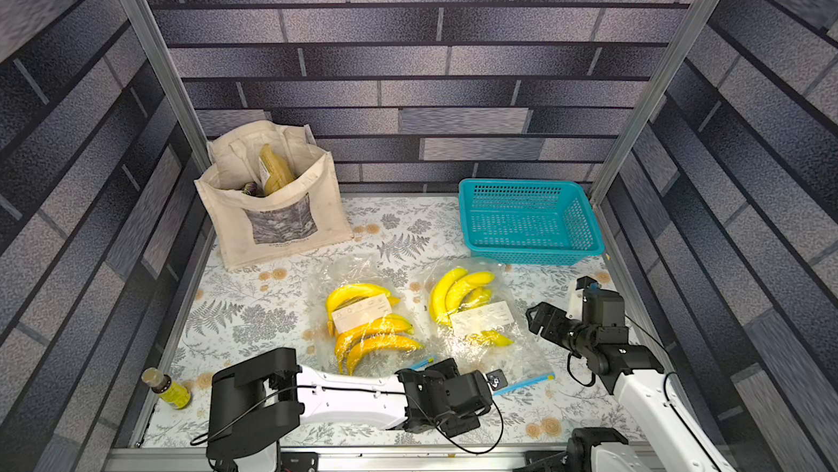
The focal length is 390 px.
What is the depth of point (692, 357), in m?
0.870
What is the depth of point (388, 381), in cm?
55.7
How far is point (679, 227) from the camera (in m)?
0.911
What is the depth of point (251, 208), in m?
0.862
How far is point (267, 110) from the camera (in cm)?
104.3
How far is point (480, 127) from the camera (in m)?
1.095
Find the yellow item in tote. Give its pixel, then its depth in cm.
(281, 174), 95.2 cm
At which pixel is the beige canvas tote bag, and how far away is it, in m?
(309, 212), 0.984 m
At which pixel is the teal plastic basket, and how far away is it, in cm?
(506, 220), 117.3 cm
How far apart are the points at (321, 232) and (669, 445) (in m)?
0.818
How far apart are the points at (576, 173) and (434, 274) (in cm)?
61.4
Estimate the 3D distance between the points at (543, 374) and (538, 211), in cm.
50.2
